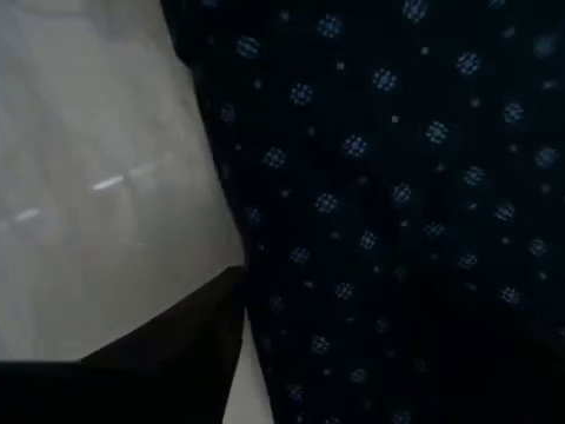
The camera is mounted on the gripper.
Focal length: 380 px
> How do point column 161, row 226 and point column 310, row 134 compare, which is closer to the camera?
point column 310, row 134
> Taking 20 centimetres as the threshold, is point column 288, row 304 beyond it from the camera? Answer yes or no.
no
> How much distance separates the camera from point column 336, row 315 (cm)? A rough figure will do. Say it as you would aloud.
eleven centimetres
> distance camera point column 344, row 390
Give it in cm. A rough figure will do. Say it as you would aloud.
eleven centimetres
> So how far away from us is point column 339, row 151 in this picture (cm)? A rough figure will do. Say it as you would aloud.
ten centimetres
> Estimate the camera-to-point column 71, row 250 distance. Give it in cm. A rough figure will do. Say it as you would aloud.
twelve centimetres
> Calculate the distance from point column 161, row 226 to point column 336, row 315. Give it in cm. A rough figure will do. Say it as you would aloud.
six centimetres
